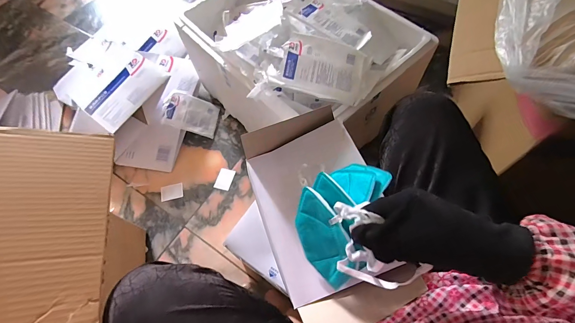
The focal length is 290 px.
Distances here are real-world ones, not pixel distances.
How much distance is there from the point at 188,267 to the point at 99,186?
174 mm

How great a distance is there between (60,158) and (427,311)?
533mm

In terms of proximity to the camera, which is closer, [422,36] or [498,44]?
[498,44]

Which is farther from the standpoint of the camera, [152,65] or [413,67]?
[152,65]

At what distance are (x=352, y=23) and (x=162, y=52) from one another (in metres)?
0.756

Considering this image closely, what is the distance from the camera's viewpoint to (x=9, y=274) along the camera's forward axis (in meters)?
0.310

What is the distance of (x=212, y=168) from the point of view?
922 mm

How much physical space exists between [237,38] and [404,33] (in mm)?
415

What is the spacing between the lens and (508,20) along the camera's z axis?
38.5 cm

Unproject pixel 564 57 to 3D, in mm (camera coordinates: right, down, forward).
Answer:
(340, -127, 350)

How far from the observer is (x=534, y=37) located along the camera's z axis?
36.8 cm

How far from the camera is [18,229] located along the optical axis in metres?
0.340

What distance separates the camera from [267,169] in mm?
504

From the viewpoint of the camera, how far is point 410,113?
427 millimetres

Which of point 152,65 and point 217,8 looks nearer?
point 217,8

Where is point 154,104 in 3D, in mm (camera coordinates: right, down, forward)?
(-439, -189, 941)

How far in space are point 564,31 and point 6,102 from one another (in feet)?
4.948

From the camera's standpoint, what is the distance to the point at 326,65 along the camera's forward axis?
58.3 cm

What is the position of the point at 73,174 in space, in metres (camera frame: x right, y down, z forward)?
(-0.304, 0.018, 0.406)

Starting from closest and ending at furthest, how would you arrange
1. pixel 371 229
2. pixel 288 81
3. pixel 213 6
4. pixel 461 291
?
pixel 371 229
pixel 461 291
pixel 288 81
pixel 213 6

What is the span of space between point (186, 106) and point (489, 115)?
868mm

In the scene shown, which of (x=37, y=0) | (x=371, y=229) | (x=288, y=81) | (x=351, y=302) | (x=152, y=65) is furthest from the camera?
(x=37, y=0)

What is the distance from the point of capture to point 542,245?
9.38 inches
